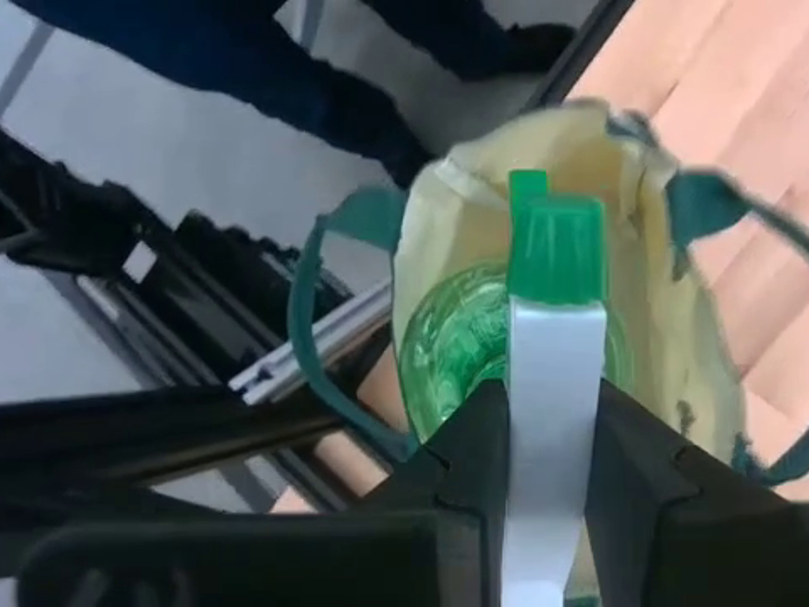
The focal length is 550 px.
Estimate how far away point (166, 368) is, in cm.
41.9
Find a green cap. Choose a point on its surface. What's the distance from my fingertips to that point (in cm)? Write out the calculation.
Where the fingertips would meet: at (540, 401), depth ~ 10.9 cm
Green cap: at (557, 267), depth ~ 8.3 cm
Forward = object depth - fingertip depth = 8.3 - 10.9 = -2.6 cm
Right of the fingertips ~ 0.0 cm
Down from the fingertips ~ -2.5 cm
Straight-line distance = sqrt(forward**2 + right**2 + down**2) = sqrt((-2.6)**2 + 0.0**2 + (-2.5)**2) = 3.6 cm
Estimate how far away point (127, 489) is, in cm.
19.7
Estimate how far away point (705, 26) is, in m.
0.346
